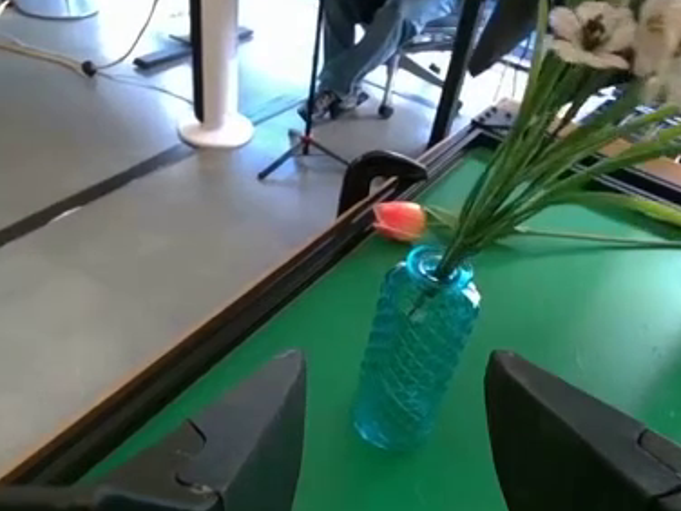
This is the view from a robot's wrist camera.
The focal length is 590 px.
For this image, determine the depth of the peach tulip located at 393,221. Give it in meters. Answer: 0.522 m
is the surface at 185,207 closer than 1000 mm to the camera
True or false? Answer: false
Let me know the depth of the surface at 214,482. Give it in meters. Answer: 0.058 m
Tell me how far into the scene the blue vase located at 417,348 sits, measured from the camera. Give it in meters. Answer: 0.311 m
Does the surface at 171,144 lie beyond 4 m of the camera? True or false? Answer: false
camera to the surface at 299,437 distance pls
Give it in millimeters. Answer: 94 mm
